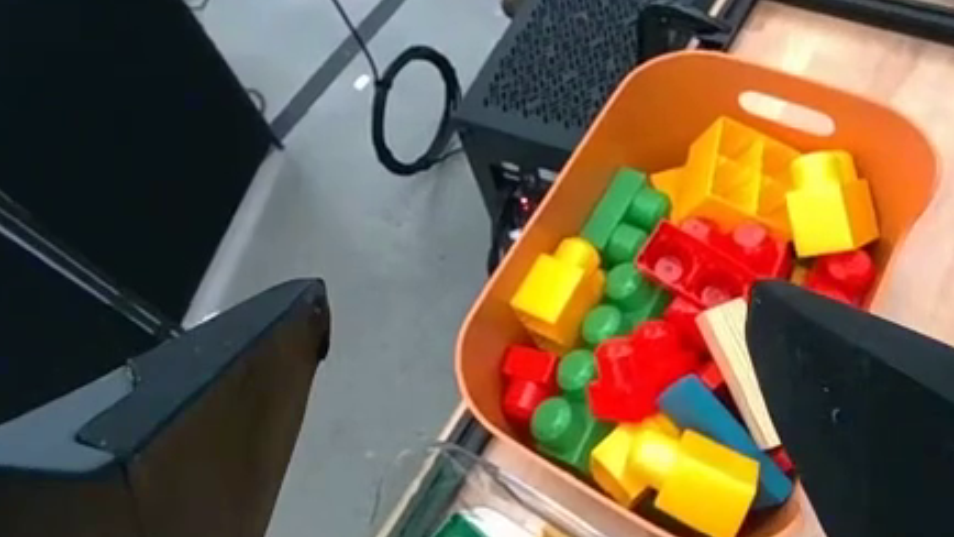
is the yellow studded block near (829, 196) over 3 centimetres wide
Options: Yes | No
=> Yes
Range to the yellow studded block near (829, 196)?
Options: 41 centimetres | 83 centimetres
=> 41 centimetres
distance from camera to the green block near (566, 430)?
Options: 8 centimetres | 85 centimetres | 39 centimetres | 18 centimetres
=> 39 centimetres
